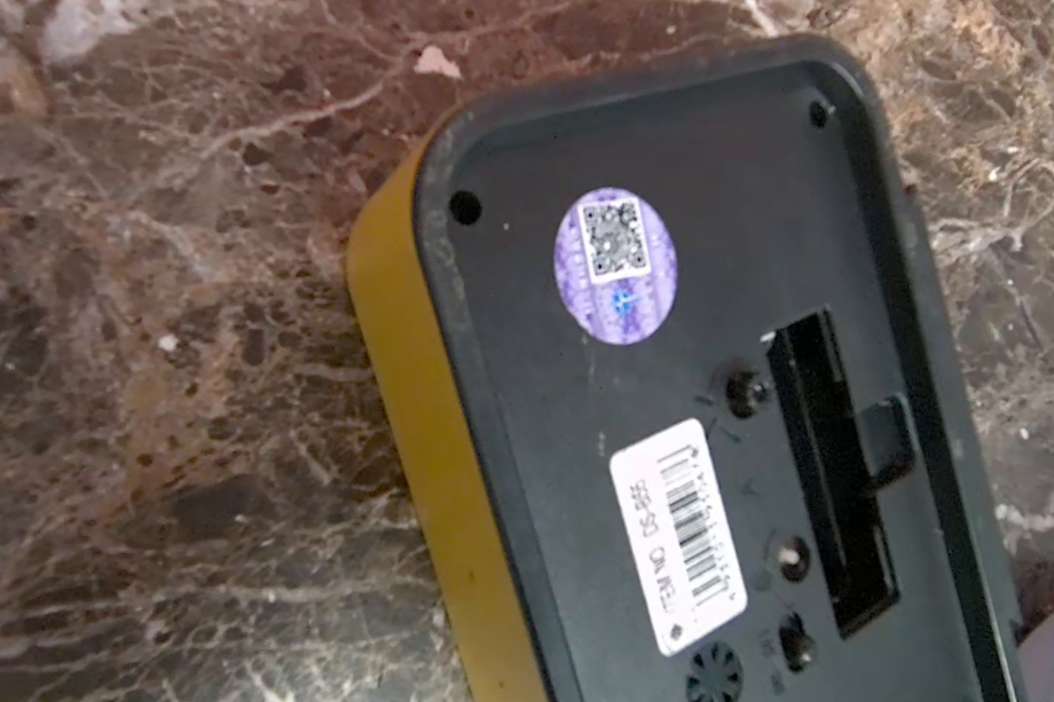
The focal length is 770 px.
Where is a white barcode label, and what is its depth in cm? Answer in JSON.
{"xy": [666, 471], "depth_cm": 12.5}
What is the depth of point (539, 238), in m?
0.12
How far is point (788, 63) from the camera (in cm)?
13.6
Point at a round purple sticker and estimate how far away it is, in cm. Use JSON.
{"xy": [612, 246], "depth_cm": 12.3}
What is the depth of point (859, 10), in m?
0.21
